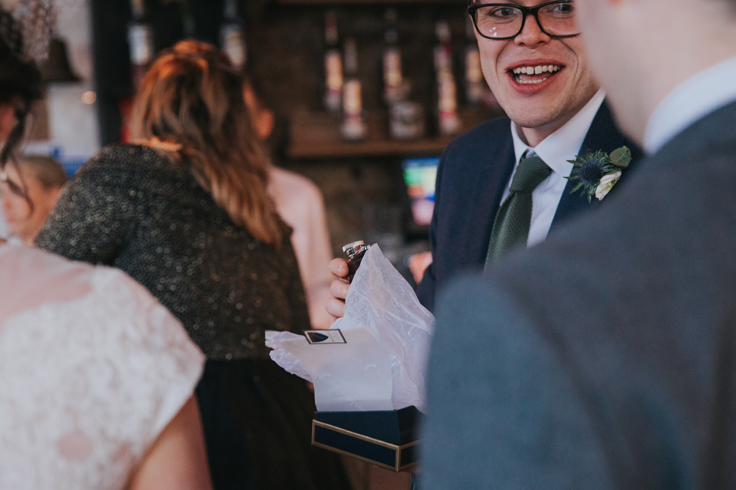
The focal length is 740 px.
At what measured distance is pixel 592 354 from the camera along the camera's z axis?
443 millimetres

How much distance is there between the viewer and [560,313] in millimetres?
454

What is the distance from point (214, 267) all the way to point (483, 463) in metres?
1.55

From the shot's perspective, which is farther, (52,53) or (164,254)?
(52,53)

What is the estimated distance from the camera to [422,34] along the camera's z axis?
4052 millimetres

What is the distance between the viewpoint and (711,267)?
17.9 inches

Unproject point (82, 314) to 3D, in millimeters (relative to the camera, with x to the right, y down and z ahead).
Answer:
(-367, 89, 951)

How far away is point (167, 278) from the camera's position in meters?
1.88

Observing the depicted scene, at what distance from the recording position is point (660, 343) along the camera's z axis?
0.45 meters

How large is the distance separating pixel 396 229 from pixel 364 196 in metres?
0.31

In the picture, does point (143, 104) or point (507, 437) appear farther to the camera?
point (143, 104)

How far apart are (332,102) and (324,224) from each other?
82cm

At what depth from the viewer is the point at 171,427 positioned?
0.99m

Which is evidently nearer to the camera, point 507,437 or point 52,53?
point 507,437

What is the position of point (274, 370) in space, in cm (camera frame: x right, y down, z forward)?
(-25, 34, 201)

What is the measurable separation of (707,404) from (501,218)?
1.03 metres

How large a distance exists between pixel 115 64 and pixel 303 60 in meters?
0.95

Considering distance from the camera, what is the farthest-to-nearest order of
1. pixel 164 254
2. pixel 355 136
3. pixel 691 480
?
pixel 355 136 → pixel 164 254 → pixel 691 480

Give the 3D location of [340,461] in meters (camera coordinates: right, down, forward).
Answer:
(-0.08, 0.60, 2.05)

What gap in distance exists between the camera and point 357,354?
3.01 feet

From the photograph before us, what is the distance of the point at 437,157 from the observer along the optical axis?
3.94 metres

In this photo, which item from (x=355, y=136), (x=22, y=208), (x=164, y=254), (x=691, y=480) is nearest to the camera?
(x=691, y=480)

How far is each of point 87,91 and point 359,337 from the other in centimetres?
327
